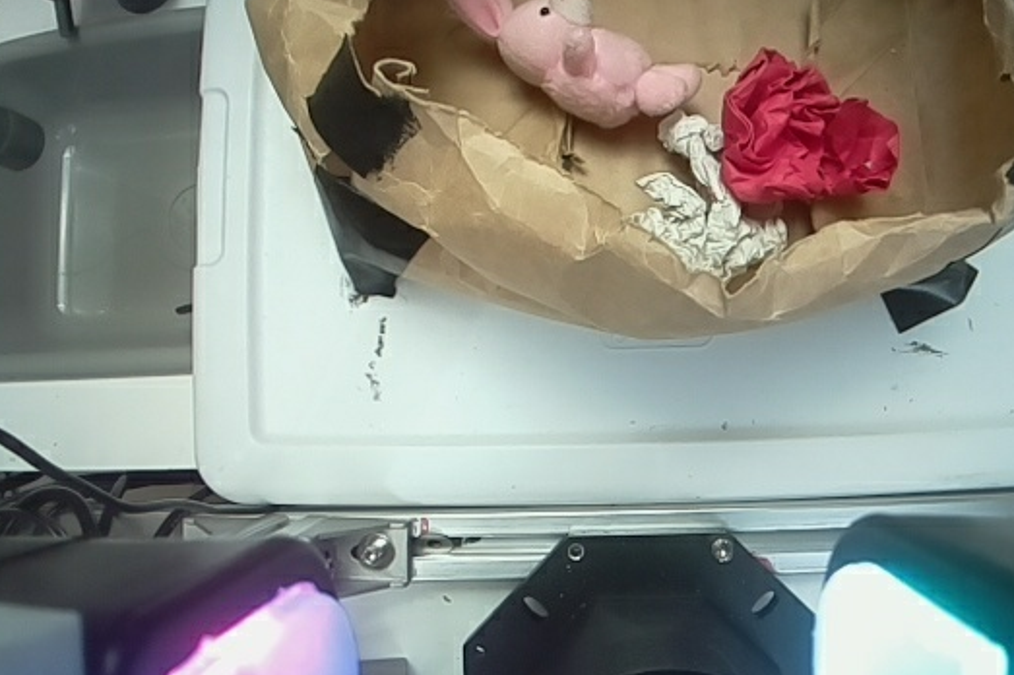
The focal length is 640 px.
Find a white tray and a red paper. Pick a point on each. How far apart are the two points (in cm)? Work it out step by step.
White tray: pixel (652, 398), depth ~ 26.8 cm
Red paper: pixel (805, 130), depth ~ 22.6 cm
Offset across the image ~ 11.0 cm
Depth offset = 26.8 - 22.6 = 4.2 cm
Straight-line distance = sqrt(offset across the image**2 + depth offset**2) = sqrt(11.0**2 + 4.2**2) = 11.8 cm
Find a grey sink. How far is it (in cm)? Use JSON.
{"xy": [68, 225], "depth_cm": 29.8}
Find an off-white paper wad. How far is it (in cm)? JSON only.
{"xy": [706, 220], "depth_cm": 23.7}
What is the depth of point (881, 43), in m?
0.275
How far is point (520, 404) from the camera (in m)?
0.269
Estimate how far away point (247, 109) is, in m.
0.281
